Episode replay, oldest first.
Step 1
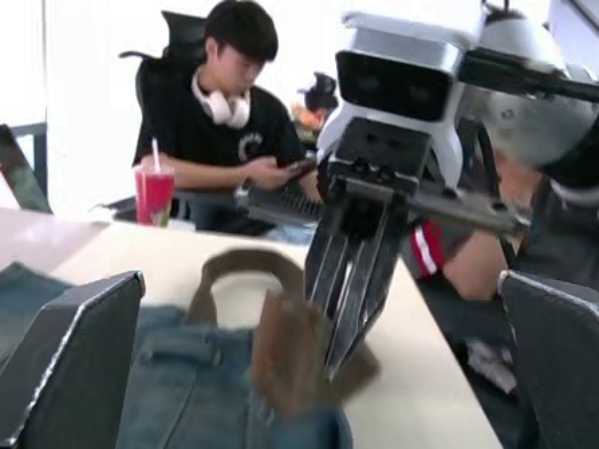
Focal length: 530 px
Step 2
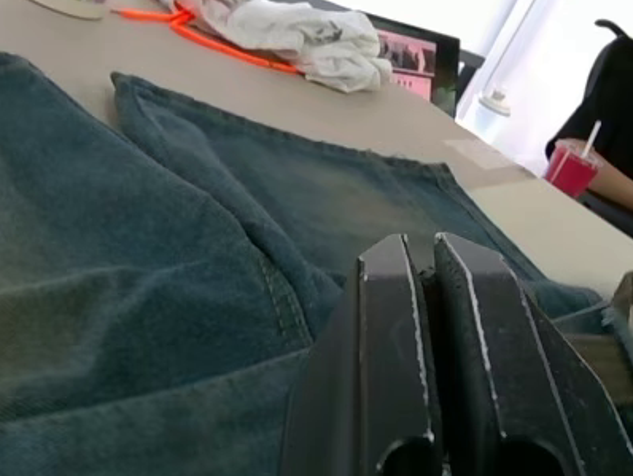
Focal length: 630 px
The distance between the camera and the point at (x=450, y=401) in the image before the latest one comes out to 39.1cm.
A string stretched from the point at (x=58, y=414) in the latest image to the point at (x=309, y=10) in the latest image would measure 55.4cm.
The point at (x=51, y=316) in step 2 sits 20.7cm from the camera.
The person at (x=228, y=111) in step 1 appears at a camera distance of 148.2cm.
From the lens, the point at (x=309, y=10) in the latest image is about 64.6cm away.
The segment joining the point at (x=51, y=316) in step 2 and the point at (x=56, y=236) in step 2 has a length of 5.0cm.
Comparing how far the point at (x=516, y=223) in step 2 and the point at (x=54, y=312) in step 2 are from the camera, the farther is the point at (x=516, y=223) in step 2.
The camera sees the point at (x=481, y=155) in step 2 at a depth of 69.8cm.
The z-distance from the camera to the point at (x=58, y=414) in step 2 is 17.4cm.
